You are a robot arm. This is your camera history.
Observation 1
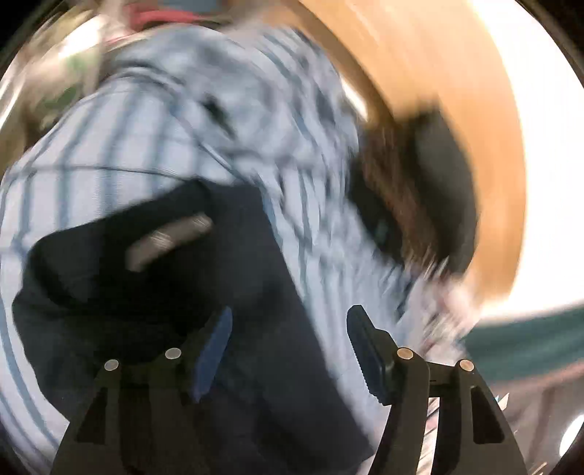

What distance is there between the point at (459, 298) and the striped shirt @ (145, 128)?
About 0.838 m.
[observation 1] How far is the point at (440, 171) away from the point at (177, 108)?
About 0.298 m.
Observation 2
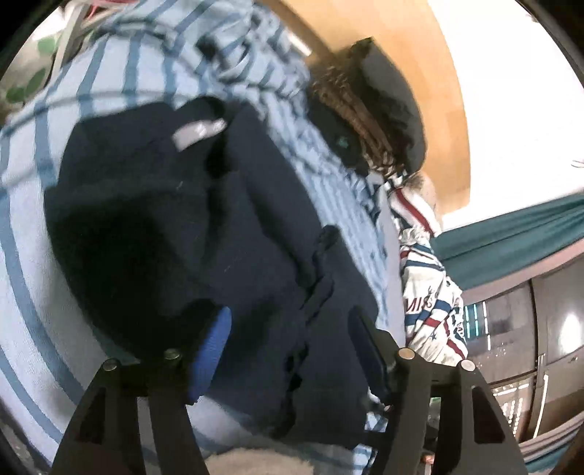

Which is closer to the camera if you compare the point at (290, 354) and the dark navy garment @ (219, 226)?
The dark navy garment @ (219, 226).
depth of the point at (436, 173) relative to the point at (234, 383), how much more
About 0.692 m.
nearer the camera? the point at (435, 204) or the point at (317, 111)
The point at (317, 111).
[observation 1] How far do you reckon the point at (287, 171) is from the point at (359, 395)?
About 0.352 m.
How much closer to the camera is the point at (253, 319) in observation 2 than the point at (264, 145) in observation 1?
0.030 m.
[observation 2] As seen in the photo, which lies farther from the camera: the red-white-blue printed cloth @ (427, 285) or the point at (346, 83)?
The red-white-blue printed cloth @ (427, 285).
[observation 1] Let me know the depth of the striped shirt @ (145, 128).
About 0.148 m.
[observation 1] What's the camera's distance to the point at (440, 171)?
About 0.225 m.
